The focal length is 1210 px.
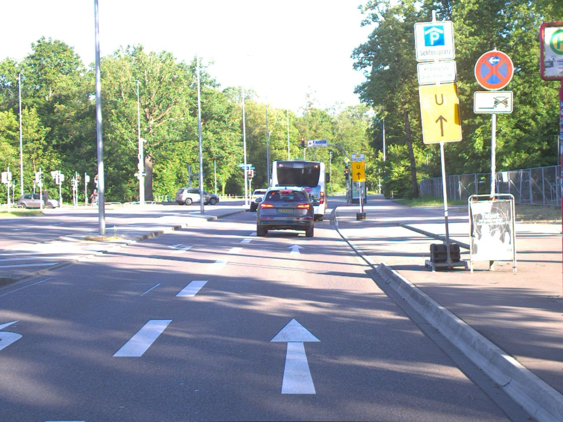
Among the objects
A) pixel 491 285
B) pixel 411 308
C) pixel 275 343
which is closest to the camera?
pixel 275 343

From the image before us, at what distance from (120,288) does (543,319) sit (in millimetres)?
7378

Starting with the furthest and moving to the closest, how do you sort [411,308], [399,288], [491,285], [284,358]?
[399,288], [491,285], [411,308], [284,358]

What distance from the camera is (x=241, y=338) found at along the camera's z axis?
11.6m

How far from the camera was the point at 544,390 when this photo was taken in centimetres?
803

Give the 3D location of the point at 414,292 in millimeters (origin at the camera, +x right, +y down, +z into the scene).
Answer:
(1810, 1101, 16364)

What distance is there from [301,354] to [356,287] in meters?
6.95

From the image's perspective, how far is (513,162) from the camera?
260 feet

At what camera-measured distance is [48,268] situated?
21212mm

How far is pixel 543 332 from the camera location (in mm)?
10700

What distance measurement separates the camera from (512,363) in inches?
363

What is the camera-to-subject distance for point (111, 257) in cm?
2511

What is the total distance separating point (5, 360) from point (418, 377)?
3.47 m

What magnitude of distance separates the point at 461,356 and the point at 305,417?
320 centimetres

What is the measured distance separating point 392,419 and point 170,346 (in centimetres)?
386

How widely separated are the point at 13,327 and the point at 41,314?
1.28 m

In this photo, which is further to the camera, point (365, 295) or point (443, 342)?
point (365, 295)

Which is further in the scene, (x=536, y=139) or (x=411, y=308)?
(x=536, y=139)

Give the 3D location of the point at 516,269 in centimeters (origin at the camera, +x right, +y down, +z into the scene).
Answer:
(357, 89, 1832)

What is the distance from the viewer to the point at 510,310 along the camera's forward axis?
1255 centimetres

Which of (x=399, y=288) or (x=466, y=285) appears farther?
(x=399, y=288)

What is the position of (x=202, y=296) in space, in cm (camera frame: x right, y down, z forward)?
(-107, 114, 1624)

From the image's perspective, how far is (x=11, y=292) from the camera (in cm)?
1674
